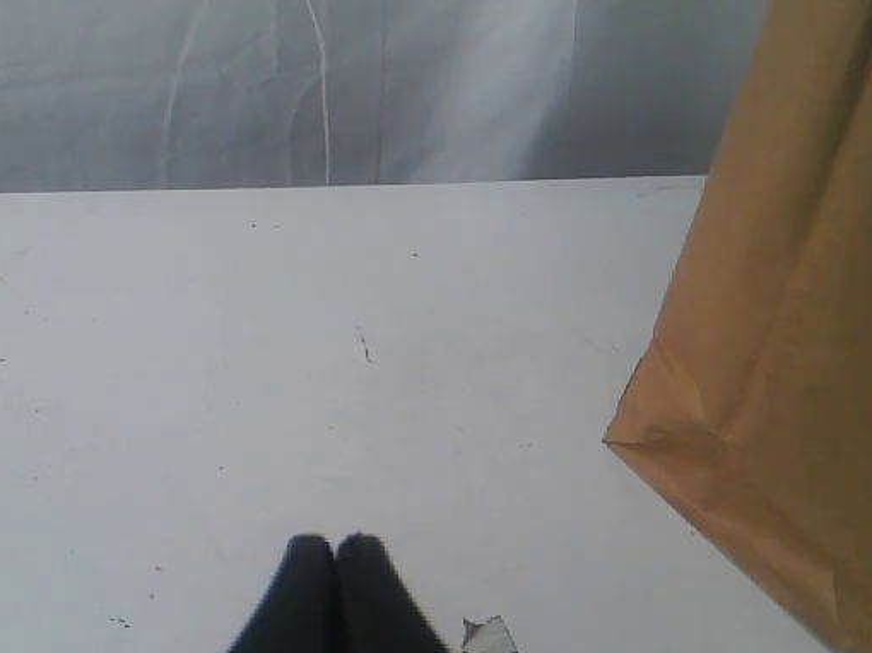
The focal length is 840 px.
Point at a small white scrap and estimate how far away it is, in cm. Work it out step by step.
Position in the image: (491, 641)
Edge pixels: (462, 640), (513, 640)
Size in pixels = 513 − 462 = 51 px
Actual size ≈ 1.9 cm
Distance = focal length × actual size / size in pixels = 840 × 1.9 / 51 = 31.3 cm
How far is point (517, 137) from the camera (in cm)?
74.9
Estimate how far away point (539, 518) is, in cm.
37.4
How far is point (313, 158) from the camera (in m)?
0.757
